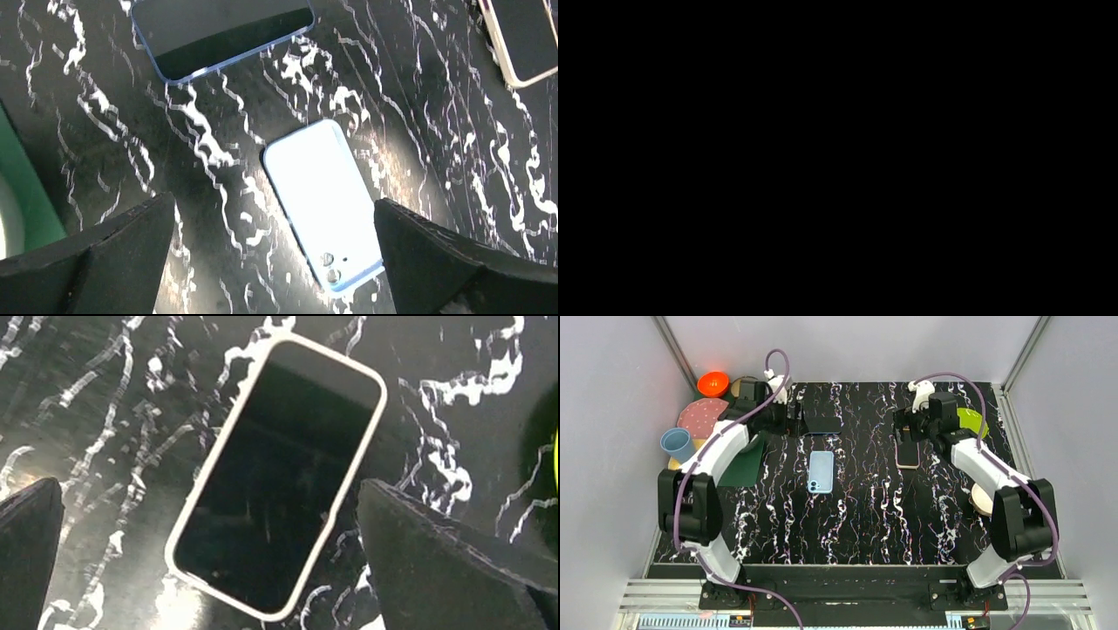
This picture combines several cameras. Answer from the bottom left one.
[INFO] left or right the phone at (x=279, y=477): right
